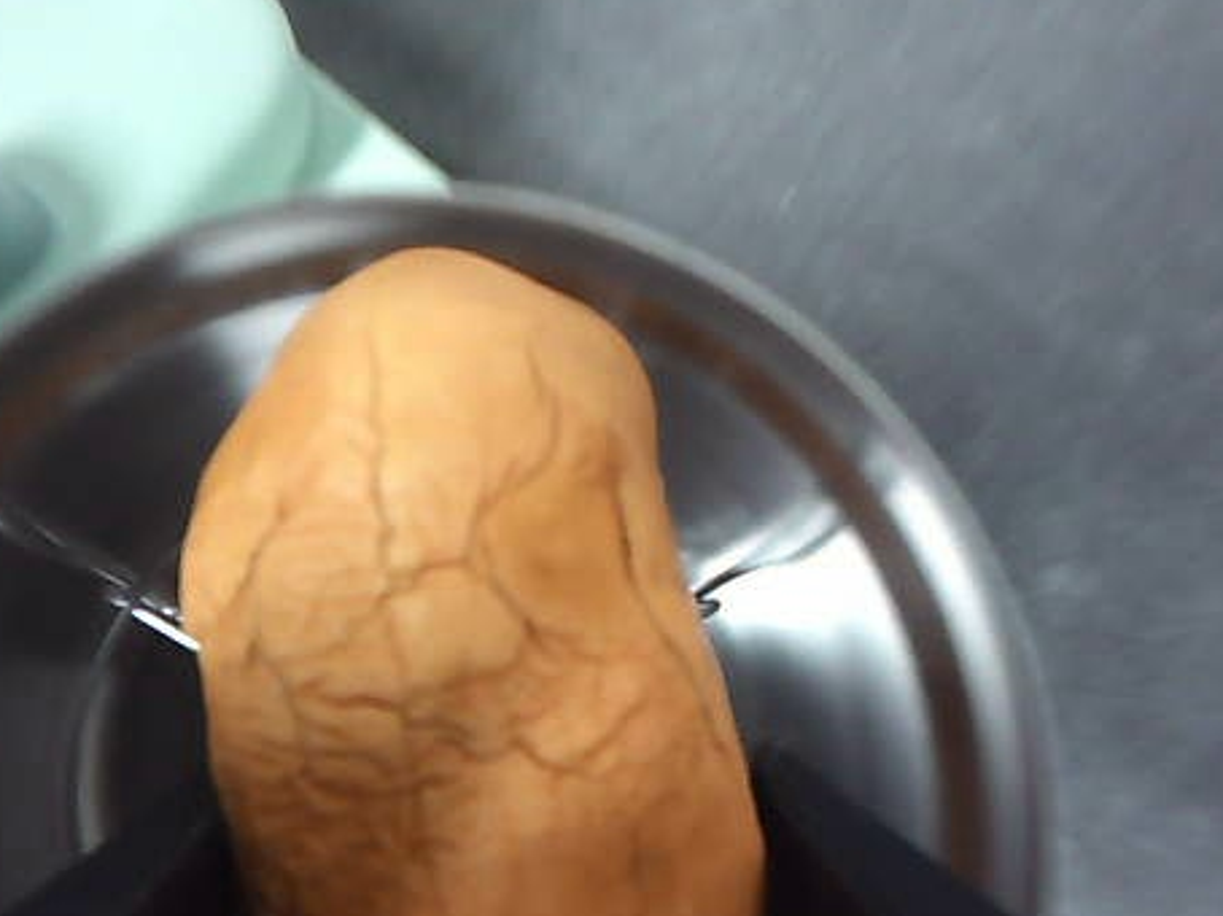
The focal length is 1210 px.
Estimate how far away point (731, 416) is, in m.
0.163
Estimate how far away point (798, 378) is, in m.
0.153
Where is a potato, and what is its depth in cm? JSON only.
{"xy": [480, 766], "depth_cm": 9.1}
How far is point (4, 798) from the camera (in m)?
0.171
